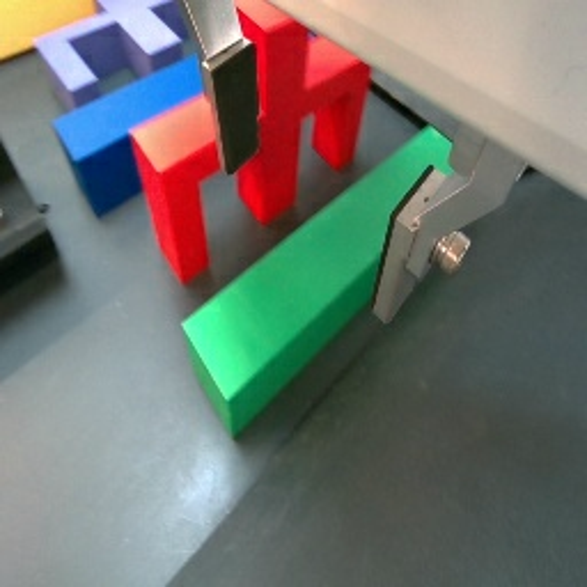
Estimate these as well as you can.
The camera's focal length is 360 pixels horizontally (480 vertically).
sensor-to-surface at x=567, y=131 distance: 0.056 meters
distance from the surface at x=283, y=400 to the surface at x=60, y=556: 0.113 meters
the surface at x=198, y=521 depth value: 0.165 meters
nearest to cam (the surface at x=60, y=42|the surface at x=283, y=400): the surface at x=283, y=400
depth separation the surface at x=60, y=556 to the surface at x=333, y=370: 0.048 meters
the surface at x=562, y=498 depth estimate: 0.100 meters
